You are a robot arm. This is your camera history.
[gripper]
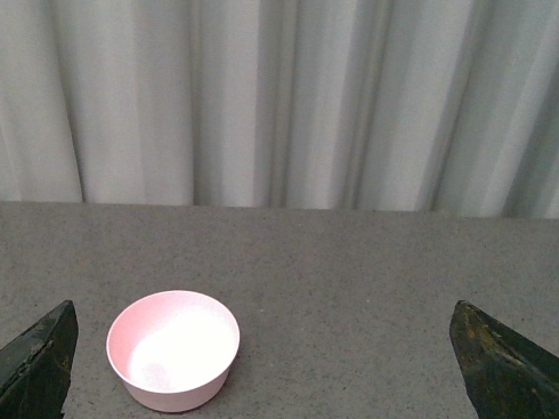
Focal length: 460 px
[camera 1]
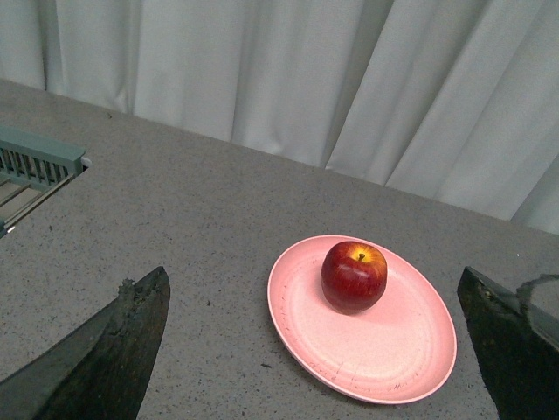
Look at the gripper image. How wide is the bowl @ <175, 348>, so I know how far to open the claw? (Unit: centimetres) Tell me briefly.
Roughly 12.3 cm.
